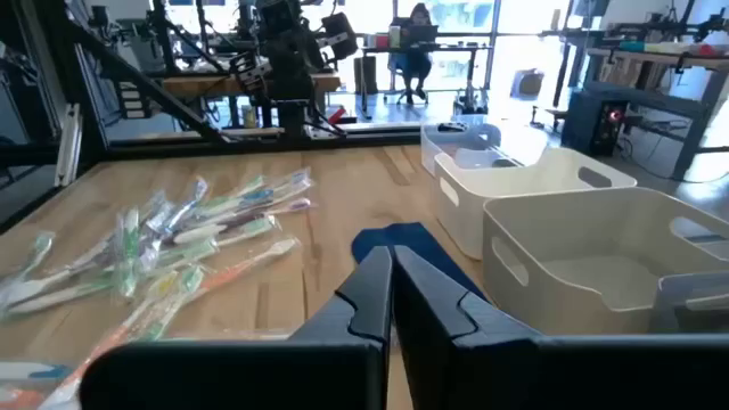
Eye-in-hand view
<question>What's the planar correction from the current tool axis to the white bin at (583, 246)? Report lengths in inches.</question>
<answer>Right 8.9 inches / down 5.0 inches</answer>
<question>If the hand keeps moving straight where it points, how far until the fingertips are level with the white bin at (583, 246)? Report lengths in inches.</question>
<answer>10.2 inches</answer>
